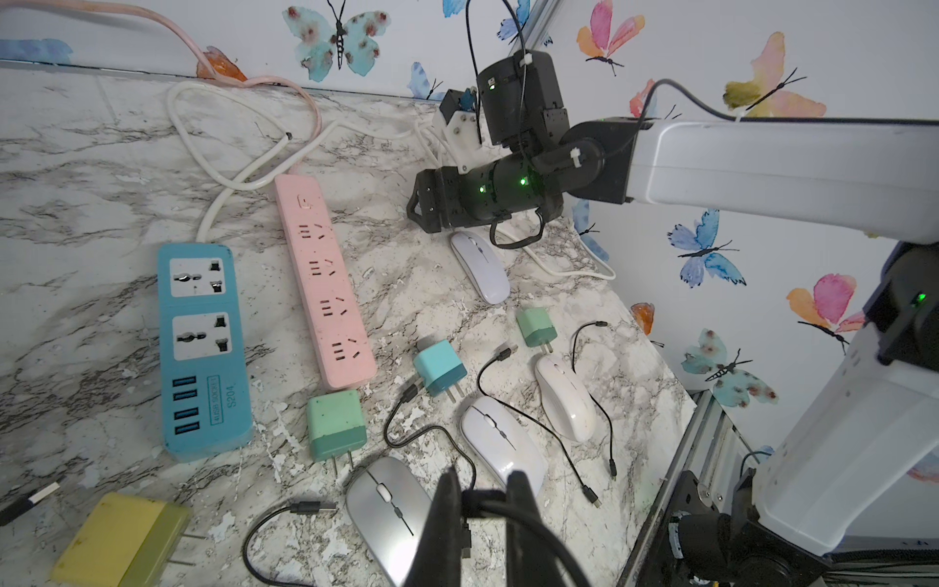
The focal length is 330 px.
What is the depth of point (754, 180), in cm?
20.5
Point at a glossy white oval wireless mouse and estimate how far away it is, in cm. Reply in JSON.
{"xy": [500, 441], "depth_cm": 34.2}
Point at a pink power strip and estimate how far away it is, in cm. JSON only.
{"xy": [337, 328], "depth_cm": 30.9}
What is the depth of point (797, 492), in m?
0.261
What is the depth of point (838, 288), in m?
0.484
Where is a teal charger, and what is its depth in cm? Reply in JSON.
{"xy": [438, 365], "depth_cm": 34.4}
